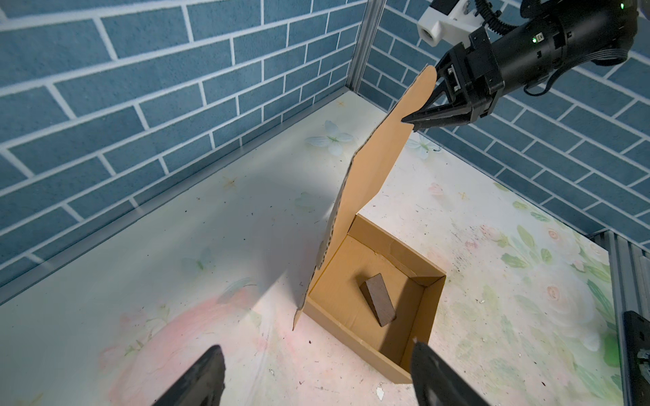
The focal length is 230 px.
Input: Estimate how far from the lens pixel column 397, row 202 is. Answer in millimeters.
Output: 454
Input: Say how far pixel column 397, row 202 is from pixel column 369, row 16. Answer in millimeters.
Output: 447
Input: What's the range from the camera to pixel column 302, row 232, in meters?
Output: 0.38
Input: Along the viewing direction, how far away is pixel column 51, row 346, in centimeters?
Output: 25
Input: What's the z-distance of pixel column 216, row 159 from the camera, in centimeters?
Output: 44
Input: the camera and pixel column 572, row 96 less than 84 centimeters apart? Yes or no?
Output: yes
